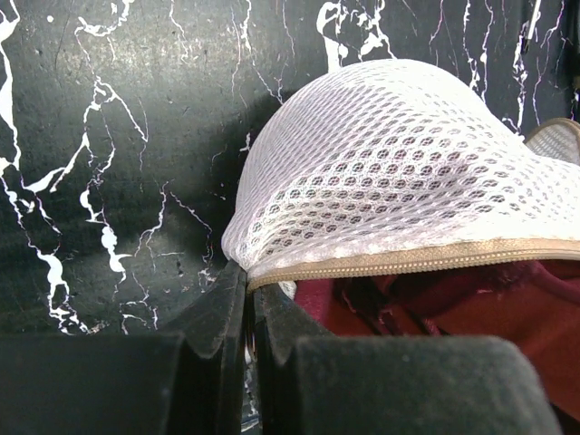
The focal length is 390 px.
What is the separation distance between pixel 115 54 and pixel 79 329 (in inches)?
6.23

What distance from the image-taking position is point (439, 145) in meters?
0.11

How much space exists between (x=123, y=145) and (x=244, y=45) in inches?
3.66

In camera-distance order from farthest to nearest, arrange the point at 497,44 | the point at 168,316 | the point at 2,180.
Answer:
the point at 497,44 > the point at 168,316 > the point at 2,180

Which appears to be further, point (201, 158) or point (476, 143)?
point (201, 158)

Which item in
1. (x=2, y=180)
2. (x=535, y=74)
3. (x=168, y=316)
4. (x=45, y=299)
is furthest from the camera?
(x=535, y=74)

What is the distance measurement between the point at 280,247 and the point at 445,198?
0.05 m

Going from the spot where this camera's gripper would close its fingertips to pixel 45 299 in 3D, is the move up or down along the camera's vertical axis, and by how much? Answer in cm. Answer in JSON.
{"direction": "down", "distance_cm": 2.7}

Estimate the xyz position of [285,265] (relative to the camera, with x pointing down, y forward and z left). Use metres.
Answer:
(0.013, 0.108, 0.001)

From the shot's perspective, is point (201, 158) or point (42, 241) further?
point (201, 158)

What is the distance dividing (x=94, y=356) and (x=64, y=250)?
0.21 meters

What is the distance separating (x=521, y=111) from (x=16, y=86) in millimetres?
385

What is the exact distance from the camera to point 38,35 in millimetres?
183

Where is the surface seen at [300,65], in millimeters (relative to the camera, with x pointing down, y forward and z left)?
(-97, 253, -6)

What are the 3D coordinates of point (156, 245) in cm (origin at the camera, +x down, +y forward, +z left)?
(1.7, 23.3, 8.2)

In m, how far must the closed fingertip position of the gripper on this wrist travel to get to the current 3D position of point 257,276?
0.04

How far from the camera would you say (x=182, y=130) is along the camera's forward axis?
22.6cm

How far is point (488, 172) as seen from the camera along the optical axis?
10.8 centimetres

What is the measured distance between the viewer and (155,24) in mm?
207

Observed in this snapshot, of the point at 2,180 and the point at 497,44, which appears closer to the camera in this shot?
the point at 2,180

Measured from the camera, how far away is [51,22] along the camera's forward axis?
0.18 meters

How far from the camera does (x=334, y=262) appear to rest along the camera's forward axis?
104mm

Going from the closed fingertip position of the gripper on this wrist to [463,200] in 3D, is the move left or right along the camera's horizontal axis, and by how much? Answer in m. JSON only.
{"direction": "right", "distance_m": 0.060}

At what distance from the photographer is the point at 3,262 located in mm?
195

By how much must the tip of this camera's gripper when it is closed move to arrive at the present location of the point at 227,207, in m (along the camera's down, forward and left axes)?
(-0.026, 0.101, 0.025)

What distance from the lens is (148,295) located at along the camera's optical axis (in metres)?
0.24

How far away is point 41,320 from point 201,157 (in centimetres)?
13.2
